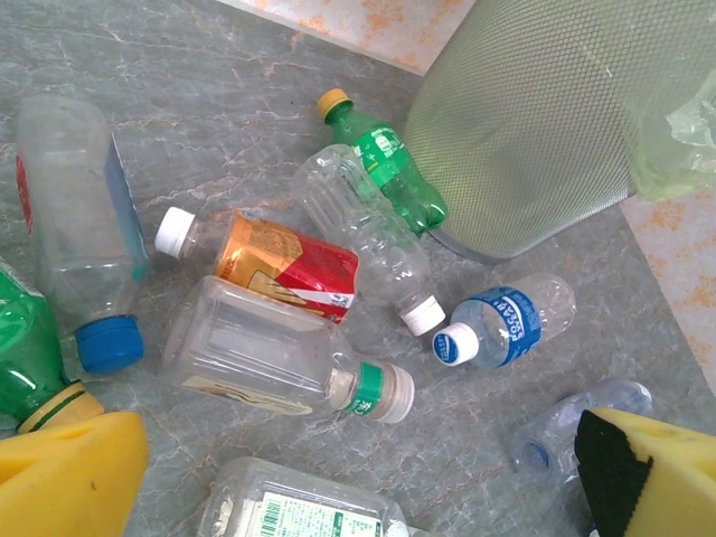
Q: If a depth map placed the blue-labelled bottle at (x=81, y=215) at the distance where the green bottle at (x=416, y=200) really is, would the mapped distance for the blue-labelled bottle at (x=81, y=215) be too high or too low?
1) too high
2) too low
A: 1) too high
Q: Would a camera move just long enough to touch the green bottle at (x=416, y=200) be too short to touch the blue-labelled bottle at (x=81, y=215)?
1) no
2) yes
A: 1) no
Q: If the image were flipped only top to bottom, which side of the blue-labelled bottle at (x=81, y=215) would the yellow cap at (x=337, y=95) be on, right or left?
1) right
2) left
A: 1) right
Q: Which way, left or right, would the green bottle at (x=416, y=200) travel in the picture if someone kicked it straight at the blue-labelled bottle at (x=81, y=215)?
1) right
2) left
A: 2) left
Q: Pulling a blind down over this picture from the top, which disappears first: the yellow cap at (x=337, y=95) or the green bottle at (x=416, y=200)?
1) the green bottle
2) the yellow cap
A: 2) the yellow cap
